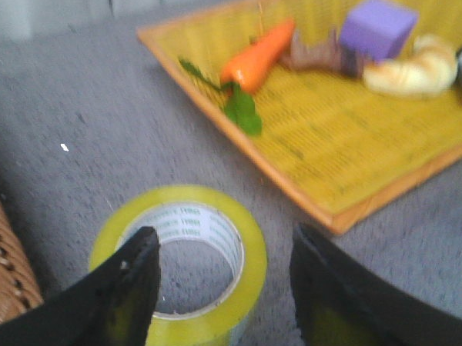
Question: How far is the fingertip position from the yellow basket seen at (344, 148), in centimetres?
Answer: 28.9 centimetres

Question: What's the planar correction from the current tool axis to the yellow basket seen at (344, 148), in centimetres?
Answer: 12.2 centimetres right / 4.7 centimetres down

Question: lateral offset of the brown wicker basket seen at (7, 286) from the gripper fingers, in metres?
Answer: 0.119 metres left

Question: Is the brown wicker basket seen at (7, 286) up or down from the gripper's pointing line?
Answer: down

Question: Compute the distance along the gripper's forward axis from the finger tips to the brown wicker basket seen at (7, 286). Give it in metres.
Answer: 0.079 metres

